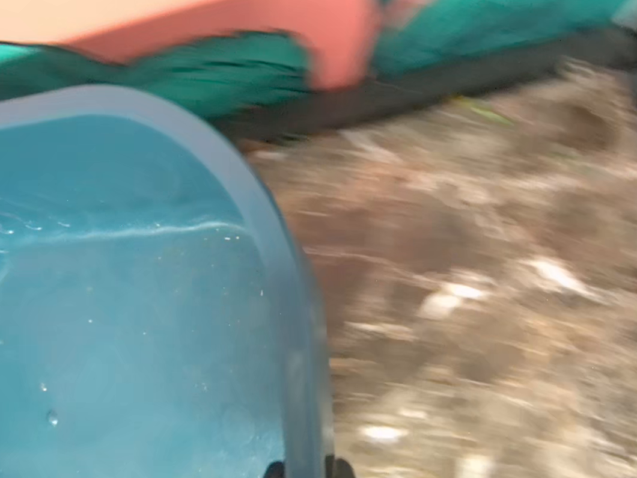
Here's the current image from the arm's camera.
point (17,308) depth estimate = 167 millimeters
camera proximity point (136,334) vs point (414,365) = point (136,334)
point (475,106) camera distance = 221 millimeters
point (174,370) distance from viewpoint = 146 millimeters
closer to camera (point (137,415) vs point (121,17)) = point (137,415)
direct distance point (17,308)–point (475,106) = 238 millimeters
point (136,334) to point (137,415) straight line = 28 millimeters
